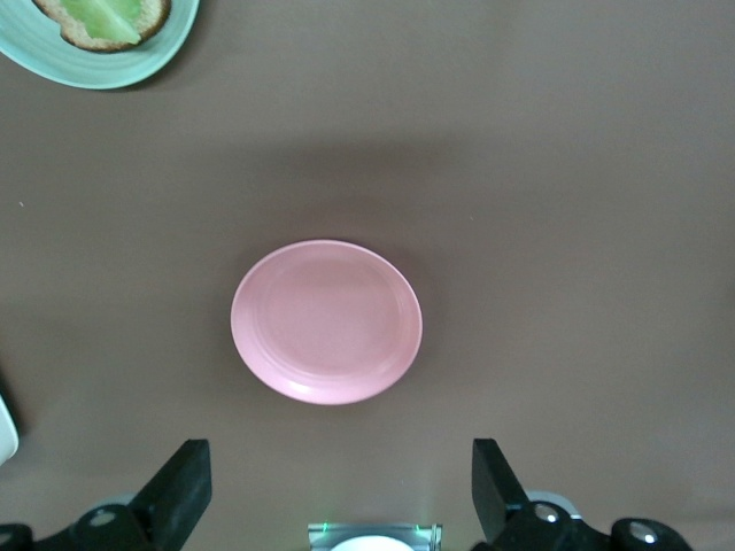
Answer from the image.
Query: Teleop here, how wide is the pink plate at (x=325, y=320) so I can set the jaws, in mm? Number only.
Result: 197
